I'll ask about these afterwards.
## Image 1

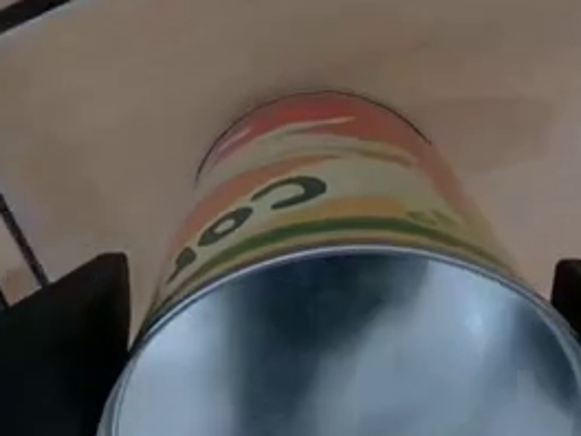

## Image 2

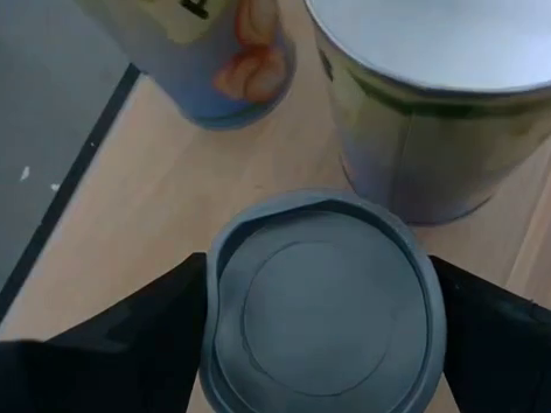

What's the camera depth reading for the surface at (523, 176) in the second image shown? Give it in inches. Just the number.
10.8

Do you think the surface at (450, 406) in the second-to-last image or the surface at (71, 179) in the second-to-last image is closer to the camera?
surface at (450, 406) in the second-to-last image

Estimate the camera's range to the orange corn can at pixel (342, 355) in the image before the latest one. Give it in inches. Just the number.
3.6

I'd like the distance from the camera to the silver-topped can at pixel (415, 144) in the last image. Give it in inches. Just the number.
3.2

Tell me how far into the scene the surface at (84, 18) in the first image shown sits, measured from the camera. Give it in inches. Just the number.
6.3

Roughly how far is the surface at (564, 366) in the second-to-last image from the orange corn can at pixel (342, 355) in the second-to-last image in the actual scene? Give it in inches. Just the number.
1.1

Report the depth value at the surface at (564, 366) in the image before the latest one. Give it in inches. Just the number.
3.5

